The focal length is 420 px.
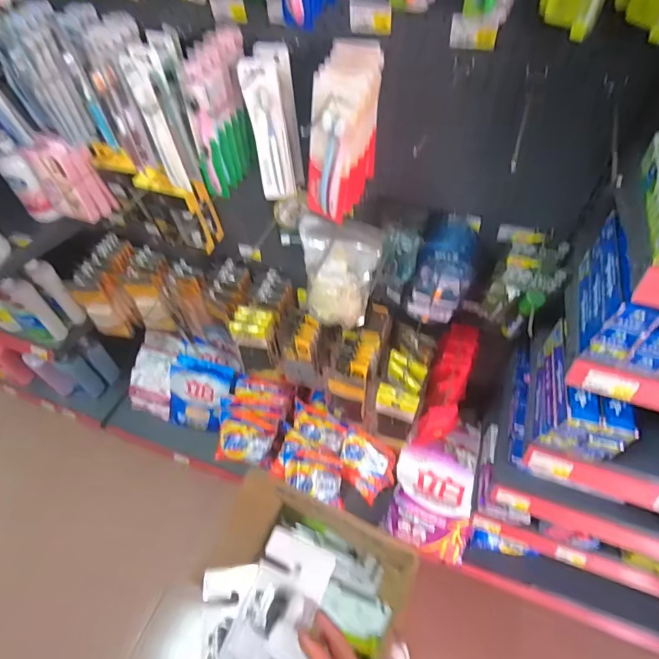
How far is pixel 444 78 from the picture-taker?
627 millimetres

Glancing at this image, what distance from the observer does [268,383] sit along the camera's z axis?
1.334 m

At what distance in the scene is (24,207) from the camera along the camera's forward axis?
1040 millimetres

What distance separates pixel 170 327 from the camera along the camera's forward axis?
1380 millimetres

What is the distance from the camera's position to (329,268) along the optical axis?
0.806 m

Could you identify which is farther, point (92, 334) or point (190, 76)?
point (92, 334)

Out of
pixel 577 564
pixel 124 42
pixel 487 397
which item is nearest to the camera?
pixel 124 42

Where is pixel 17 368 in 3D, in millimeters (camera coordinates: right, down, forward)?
(-1069, 135, 1446)

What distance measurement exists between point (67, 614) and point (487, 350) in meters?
1.826

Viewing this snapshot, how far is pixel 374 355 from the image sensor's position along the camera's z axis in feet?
3.197

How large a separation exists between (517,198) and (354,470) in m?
0.869

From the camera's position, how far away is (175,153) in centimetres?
76.1

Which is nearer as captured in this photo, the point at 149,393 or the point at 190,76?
the point at 190,76

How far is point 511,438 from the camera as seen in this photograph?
0.830 meters

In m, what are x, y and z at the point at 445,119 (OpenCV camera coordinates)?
(0.185, -0.335, 0.671)

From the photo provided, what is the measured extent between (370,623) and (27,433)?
1466 millimetres

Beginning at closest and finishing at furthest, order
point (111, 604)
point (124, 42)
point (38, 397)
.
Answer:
1. point (124, 42)
2. point (38, 397)
3. point (111, 604)

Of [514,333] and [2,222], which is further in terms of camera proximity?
[2,222]

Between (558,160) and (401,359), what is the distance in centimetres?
48.4

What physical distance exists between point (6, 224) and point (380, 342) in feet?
3.090

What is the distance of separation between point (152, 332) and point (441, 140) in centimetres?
107.0

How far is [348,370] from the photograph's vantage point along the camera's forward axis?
0.956m

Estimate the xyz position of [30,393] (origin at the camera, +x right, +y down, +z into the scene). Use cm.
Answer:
(-105.8, 22.7, 149.1)
